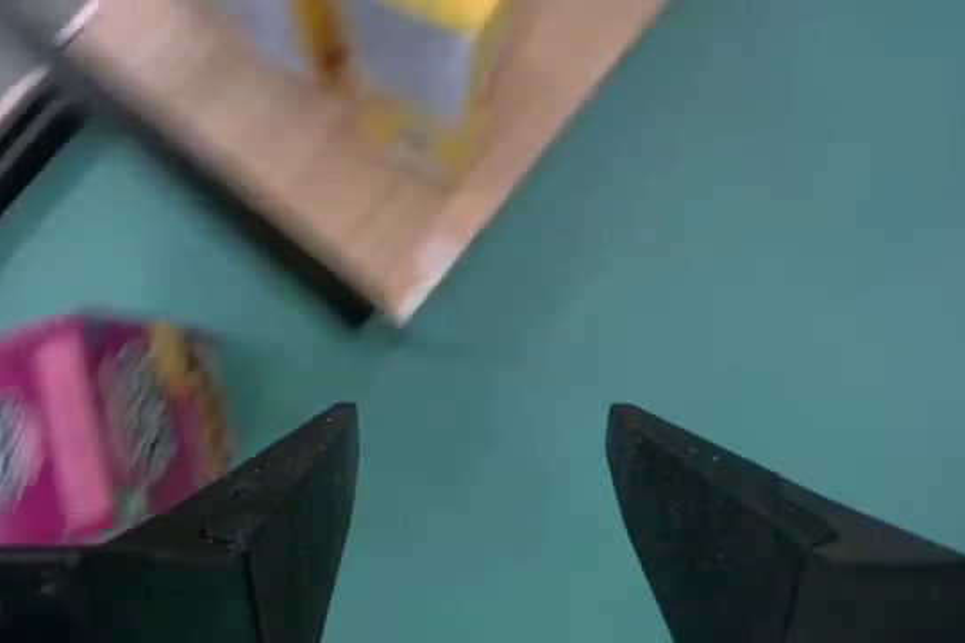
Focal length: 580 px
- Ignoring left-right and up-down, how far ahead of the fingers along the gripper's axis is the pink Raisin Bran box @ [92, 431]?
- Roughly 0.055 meters.
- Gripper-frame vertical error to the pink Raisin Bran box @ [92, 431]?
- Down 0.033 meters.
